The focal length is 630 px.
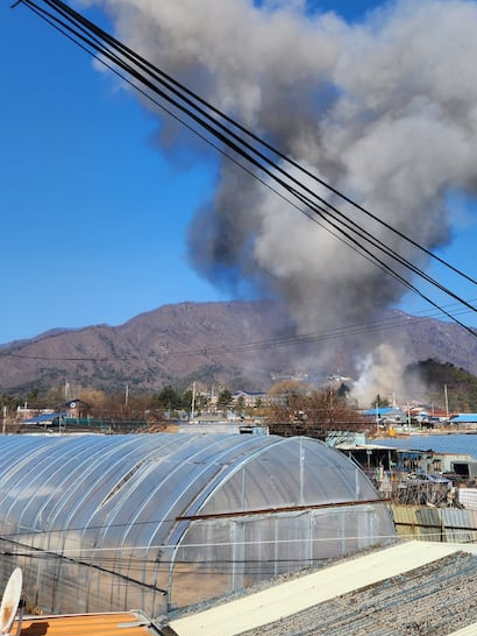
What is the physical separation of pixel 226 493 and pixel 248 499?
47 centimetres

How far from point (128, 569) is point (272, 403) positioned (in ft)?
149

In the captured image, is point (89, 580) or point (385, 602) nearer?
point (385, 602)

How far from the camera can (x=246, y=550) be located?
37.3ft

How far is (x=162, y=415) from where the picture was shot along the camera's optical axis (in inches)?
2814

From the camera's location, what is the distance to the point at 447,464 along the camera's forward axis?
1606 inches

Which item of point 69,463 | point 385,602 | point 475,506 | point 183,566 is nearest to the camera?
point 385,602

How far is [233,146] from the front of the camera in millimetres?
5089

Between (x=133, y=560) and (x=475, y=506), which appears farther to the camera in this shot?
(x=475, y=506)

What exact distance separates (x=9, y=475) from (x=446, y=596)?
1287 cm

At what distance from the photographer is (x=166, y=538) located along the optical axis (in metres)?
11.0

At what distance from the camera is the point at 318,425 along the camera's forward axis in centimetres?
4207

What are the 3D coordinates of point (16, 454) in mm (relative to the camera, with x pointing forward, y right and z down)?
(19394, -6559, 4079)

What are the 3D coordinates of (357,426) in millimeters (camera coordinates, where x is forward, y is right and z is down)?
(53482, 10224, 9340)

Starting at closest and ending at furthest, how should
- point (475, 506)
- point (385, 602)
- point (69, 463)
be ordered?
point (385, 602) < point (69, 463) < point (475, 506)

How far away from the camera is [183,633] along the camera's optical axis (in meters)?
9.04

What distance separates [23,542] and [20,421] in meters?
53.1

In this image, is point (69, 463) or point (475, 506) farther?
point (475, 506)

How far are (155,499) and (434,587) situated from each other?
543 cm

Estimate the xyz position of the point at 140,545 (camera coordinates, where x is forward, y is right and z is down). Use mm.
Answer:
(11322, -1712, 4009)

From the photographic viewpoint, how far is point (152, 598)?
10.6 m

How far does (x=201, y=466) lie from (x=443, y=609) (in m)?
5.63

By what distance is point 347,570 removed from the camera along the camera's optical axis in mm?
10815
